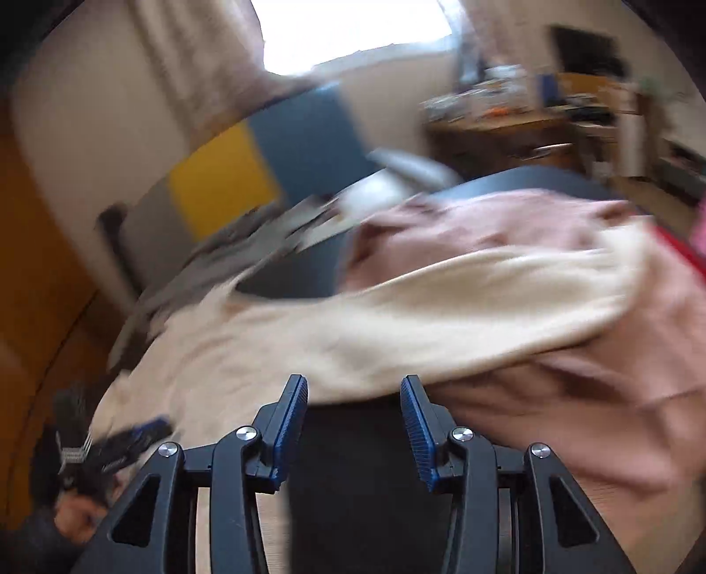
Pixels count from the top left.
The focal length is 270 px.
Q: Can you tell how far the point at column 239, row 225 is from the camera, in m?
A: 0.84 m
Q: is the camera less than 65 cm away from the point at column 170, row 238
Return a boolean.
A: False
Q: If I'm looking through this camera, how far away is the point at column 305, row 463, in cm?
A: 20 cm
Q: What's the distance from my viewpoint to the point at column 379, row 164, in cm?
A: 91 cm
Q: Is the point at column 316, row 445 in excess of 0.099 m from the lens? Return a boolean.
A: True
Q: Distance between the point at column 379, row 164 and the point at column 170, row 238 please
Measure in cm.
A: 87 cm
